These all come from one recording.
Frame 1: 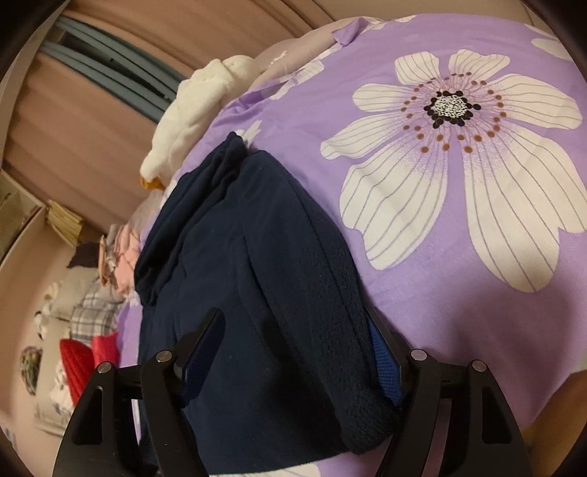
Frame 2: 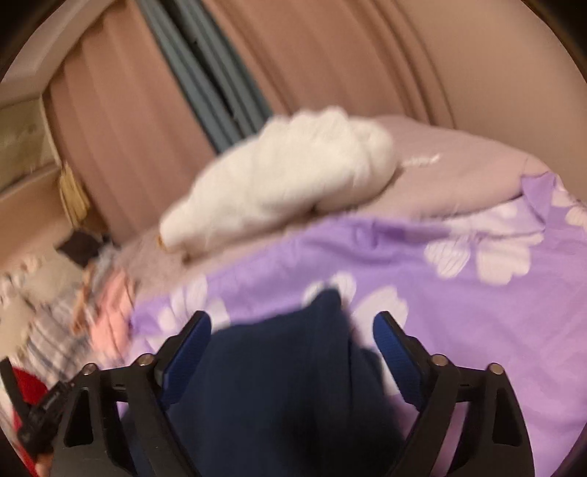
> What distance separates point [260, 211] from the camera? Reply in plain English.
37.9 cm, roughly.
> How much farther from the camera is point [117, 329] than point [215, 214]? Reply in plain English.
6.9 cm.
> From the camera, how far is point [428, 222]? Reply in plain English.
The depth is 28.0 cm.
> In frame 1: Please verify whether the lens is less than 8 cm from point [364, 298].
No.
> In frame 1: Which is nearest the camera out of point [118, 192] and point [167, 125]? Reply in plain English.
Should be point [167, 125].
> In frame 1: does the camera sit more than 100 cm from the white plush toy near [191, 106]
No.
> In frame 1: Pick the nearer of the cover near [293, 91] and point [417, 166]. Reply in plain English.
It's point [417, 166].
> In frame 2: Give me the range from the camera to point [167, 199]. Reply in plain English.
Around 108.1 cm.
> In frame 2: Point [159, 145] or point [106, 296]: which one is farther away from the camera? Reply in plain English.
point [159, 145]
